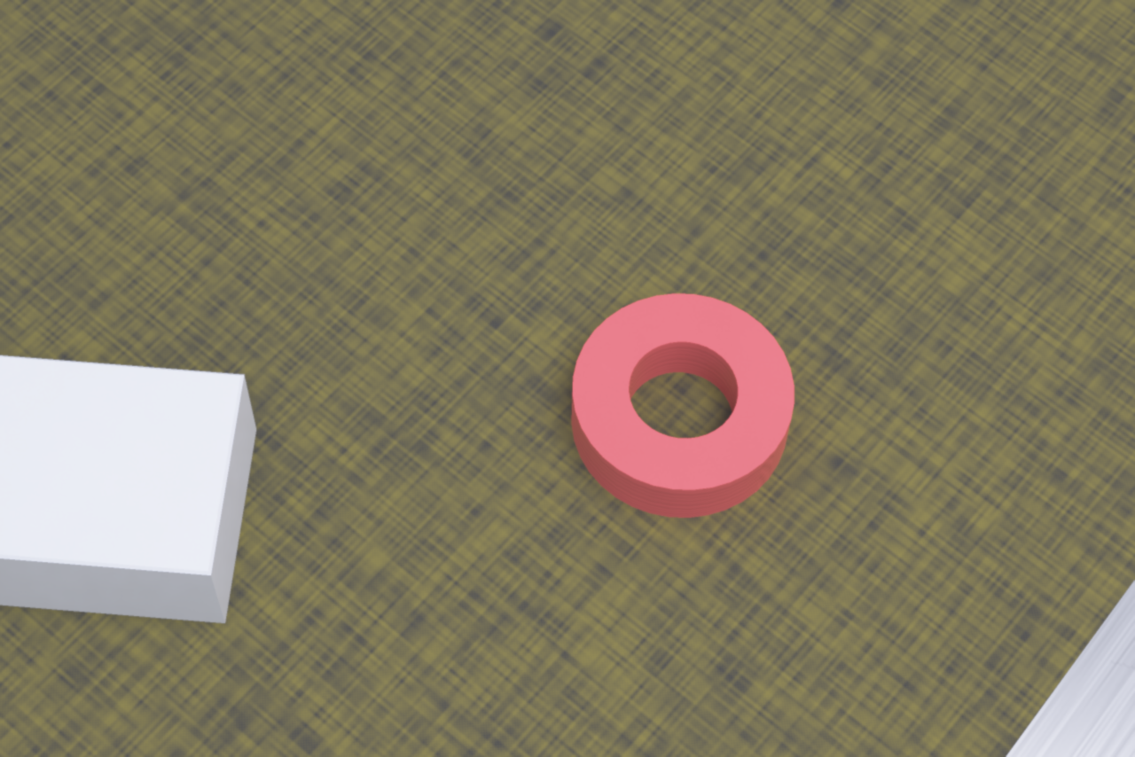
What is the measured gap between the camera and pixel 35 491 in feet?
2.093

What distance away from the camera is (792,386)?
0.676 meters

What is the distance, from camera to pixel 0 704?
25.45 inches

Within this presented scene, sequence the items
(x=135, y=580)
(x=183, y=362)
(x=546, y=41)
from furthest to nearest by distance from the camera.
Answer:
(x=546, y=41)
(x=183, y=362)
(x=135, y=580)

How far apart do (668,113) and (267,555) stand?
196 millimetres

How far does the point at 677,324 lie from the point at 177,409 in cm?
14.8

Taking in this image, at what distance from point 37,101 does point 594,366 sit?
0.680 ft

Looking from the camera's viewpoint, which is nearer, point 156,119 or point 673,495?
point 673,495

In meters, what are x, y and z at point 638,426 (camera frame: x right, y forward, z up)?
(0.021, 0.669, -0.014)

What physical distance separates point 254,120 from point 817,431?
20.6cm

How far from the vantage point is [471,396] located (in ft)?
2.279

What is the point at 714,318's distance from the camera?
687mm

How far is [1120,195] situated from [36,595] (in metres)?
0.355

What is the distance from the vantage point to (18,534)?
632mm

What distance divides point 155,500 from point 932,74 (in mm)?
291

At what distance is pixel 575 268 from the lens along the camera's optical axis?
716 mm

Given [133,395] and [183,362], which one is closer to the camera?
[133,395]

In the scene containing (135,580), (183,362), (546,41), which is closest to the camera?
(135,580)

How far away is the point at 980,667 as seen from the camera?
657 millimetres

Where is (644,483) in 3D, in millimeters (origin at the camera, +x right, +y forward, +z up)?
(22, 662, -30)

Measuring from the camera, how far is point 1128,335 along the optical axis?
0.709 metres

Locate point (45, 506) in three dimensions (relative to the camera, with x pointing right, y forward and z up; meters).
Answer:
(-0.143, 0.636, -0.035)
